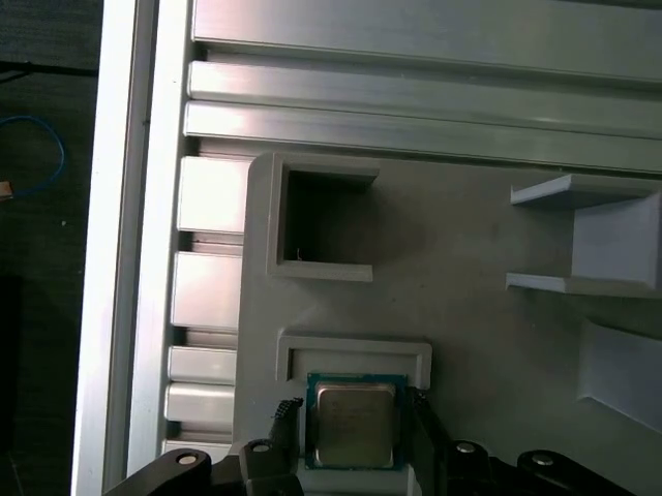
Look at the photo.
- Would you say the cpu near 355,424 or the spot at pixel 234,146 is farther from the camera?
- the spot at pixel 234,146
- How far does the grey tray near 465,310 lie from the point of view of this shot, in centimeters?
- 17 centimeters
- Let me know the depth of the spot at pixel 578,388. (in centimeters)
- 17 centimeters
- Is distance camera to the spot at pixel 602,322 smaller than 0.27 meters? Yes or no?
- yes
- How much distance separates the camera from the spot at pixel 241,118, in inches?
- 7 inches
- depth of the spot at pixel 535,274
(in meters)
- 0.17 meters
